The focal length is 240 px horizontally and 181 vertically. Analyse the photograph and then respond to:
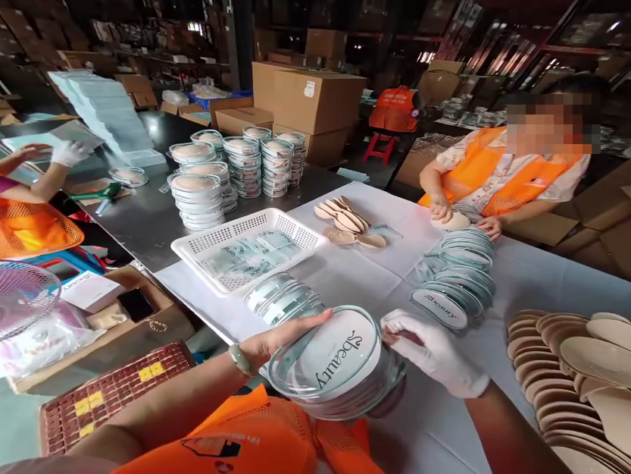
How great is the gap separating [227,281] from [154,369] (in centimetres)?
43.1

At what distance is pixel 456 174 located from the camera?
3.413 ft

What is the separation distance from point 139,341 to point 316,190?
4.518 ft

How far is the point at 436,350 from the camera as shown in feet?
0.941

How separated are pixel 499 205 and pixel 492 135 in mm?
373

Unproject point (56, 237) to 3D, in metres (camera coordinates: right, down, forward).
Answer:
(-1.311, 0.007, 1.139)

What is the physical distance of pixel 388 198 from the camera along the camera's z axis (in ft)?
4.289

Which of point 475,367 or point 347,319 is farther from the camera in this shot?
point 347,319

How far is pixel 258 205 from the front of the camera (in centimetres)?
127.1

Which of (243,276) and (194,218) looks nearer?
(243,276)

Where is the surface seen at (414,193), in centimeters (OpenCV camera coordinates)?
(100.7, -58.6, 250.6)

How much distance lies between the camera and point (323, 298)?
2.426 feet

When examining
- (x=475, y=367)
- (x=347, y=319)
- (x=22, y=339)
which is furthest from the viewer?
(x=22, y=339)

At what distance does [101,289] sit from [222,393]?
976mm

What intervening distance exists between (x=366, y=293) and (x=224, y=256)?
49.3 cm

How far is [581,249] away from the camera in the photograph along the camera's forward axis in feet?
6.789

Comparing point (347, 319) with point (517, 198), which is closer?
point (347, 319)

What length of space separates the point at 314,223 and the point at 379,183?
218.6 cm

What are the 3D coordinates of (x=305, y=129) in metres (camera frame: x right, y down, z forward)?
(-0.098, -1.356, 2.256)

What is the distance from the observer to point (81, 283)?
0.944 metres

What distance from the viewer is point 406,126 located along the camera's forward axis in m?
2.672

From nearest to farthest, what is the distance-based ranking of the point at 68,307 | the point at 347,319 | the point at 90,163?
the point at 347,319
the point at 68,307
the point at 90,163

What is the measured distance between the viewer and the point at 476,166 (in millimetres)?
998
